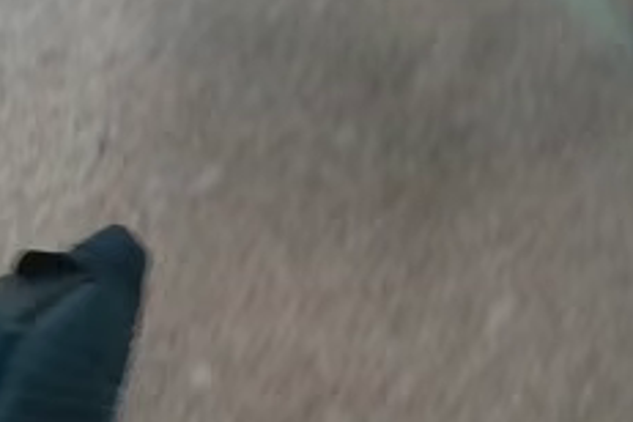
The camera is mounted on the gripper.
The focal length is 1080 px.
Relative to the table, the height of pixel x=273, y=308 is 0.0 cm.
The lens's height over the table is 12.2 cm.
